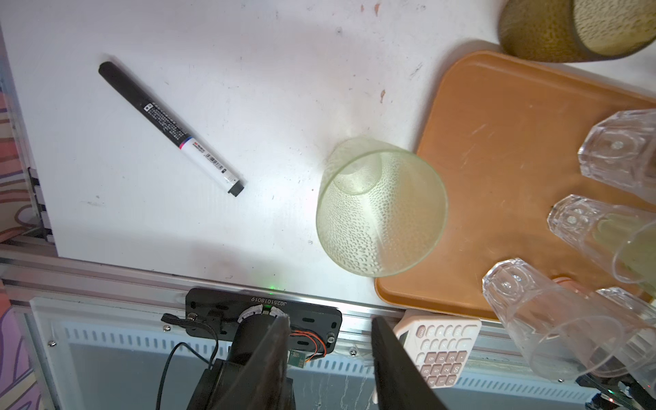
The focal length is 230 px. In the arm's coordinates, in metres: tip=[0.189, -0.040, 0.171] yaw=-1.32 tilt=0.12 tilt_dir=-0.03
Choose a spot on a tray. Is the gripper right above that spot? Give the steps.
Tray: pixel (516, 113)
Spot straight below the gripper: (324, 257)
Gap right in the image ≈ 0.190 m
Gap up in the image ≈ 0.079 m
Image right, in the arm's axes = (cos(yaw), sin(yaw)) = (cos(-1.32), sin(-1.32)) = (0.248, -0.969)
Image up, in the arm's axes = (-sin(yaw), cos(yaw)) = (0.969, 0.248)
Move = gap right × image right + gap up × image up = 0.190 × (0.248, -0.969) + 0.079 × (0.969, 0.248) = (0.124, -0.165) m
Target = tip + move = (0.189, -0.040) + (0.124, -0.165) = (0.313, -0.205) m
Distance to move = √(0.124² + (-0.165)²) = 0.206 m
Lined up (within 0.02 m)? 0.206 ≥ 0.02, so no
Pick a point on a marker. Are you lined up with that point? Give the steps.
Marker: pixel (206, 160)
Spot straight below the gripper: (324, 257)
Gap right in the image ≈ -0.110 m
Gap up in the image ≈ 0.041 m
Image right, in the arm's axes = (cos(yaw), sin(yaw)) = (cos(-1.32), sin(-1.32)) = (0.248, -0.969)
Image up, in the arm's axes = (-sin(yaw), cos(yaw)) = (0.969, 0.248)
Move = gap right × image right + gap up × image up = -0.110 × (0.248, -0.969) + 0.041 × (0.969, 0.248) = (0.012, 0.117) m
Target = tip + move = (0.189, -0.040) + (0.012, 0.117) = (0.201, 0.077) m
Distance to move = √(0.012² + 0.117²) = 0.118 m
Lined up (within 0.02 m)? 0.118 ≥ 0.02, so no
